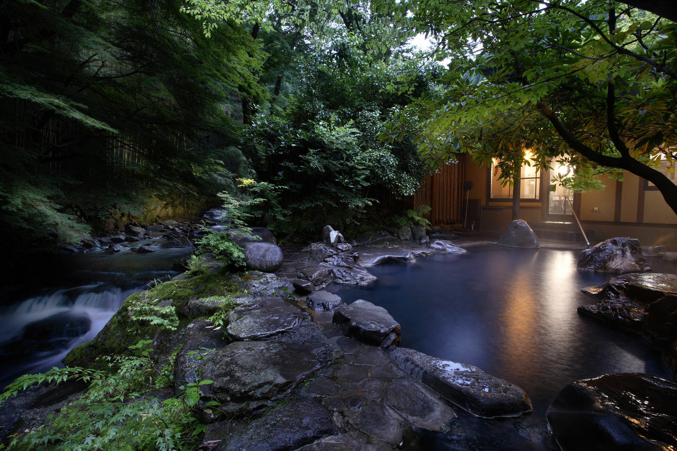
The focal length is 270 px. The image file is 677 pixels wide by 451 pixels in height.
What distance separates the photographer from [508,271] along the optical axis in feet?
20.8

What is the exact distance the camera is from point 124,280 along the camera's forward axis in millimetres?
5457

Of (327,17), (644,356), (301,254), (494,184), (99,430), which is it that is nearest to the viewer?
(99,430)

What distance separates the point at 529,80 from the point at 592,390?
2.09 metres

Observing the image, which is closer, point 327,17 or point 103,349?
point 103,349

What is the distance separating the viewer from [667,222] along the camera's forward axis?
798 cm

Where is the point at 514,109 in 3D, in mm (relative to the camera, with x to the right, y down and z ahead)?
(1252, -826, 1938)

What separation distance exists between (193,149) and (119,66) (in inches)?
91.1

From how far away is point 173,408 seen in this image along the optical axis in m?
1.87

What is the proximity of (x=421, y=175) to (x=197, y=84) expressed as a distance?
733 centimetres

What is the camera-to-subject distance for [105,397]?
2270 mm

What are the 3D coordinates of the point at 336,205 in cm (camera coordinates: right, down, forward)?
(-5, -62, 830)

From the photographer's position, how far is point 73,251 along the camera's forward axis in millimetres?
7492

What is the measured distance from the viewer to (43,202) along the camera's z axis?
3.88 m

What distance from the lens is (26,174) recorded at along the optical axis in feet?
13.1

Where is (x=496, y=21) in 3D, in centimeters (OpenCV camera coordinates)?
(91, -118, 157)

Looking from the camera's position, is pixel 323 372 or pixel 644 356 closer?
pixel 323 372

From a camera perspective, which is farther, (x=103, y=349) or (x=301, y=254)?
(x=301, y=254)

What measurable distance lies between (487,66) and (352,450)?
8.18 feet

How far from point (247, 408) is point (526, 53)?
9.14ft

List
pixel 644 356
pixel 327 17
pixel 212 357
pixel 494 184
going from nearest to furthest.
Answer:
pixel 212 357, pixel 644 356, pixel 327 17, pixel 494 184

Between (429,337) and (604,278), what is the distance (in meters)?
4.91

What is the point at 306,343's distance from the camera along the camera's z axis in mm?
2719
